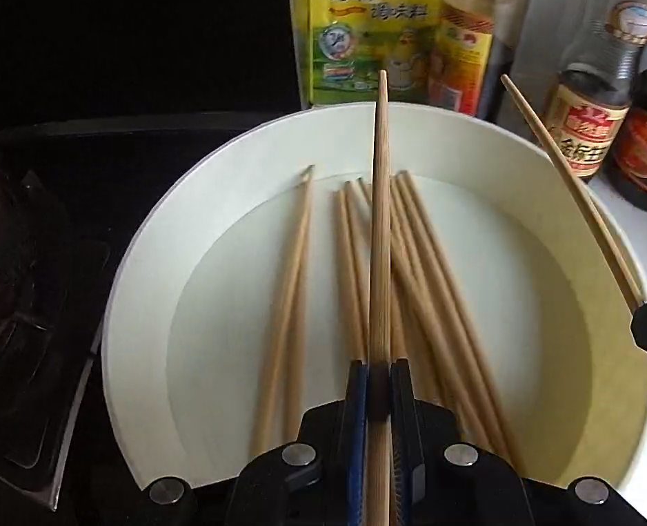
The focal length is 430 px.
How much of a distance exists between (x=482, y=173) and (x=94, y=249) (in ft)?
1.027

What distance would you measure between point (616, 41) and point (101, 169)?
463 millimetres

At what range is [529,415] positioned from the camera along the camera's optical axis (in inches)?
8.05

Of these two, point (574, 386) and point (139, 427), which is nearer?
point (139, 427)

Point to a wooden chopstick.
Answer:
(380, 219)

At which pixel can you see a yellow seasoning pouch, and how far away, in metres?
(372,18), 0.338 metres

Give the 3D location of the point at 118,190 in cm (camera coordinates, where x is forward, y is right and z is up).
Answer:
(36.5, -19.6, 6.7)

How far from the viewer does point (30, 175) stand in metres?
0.307

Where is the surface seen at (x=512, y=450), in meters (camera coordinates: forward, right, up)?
(0.193, 0.098, -0.101)

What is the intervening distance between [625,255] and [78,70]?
515 mm

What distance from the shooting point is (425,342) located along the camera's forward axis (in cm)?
23.4

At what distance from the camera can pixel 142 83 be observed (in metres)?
0.375

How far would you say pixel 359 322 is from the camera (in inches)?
9.52

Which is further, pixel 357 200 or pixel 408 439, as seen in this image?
pixel 357 200

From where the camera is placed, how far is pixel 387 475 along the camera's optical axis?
0.367ft

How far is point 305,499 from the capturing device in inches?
2.75

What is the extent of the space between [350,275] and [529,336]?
0.116m

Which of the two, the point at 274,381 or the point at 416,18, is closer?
the point at 274,381

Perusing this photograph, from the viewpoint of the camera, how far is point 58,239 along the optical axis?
27.1 centimetres

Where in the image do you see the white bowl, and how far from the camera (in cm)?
[137, 274], 22.0 cm
